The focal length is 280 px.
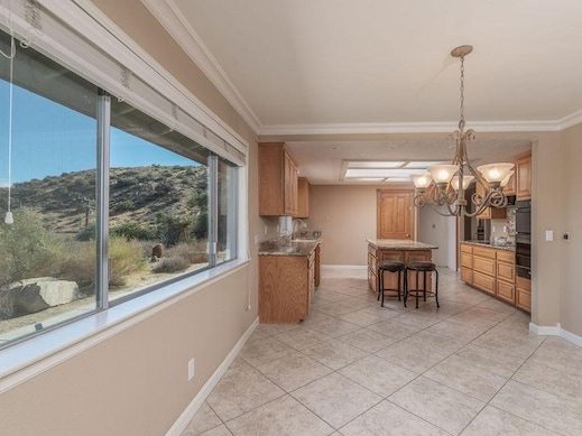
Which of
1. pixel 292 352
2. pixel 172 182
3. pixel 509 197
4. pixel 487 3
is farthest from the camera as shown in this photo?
pixel 509 197

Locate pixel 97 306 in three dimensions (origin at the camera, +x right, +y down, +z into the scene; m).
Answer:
(-0.88, 0.41, 1.37)

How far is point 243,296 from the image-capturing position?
9.83ft

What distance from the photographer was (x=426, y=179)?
8.20 ft

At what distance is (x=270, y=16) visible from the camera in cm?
167

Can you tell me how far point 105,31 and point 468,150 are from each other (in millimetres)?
3944

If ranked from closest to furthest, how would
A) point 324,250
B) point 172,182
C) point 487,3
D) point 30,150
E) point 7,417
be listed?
point 7,417
point 30,150
point 487,3
point 172,182
point 324,250

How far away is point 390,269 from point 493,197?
8.62 ft

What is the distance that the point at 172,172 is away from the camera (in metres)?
2.10

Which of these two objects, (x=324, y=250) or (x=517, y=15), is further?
(x=324, y=250)

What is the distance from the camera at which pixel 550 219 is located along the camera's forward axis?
2986 mm

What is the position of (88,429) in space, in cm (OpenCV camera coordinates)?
(-76, 81, 113)

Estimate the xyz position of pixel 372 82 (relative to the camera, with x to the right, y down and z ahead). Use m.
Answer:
(0.69, -1.13, 2.34)

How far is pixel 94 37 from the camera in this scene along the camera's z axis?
1.18 m

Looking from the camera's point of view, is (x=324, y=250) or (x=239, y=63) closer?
(x=239, y=63)

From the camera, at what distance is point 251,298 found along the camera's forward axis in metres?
3.28

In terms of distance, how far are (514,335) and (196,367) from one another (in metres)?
3.35

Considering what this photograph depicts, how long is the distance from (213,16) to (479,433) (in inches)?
115

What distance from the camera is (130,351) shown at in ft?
4.46

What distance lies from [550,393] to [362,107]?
9.41ft

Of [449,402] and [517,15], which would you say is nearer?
[517,15]

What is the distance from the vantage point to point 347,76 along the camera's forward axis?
2.28m

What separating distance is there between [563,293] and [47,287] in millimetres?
4388
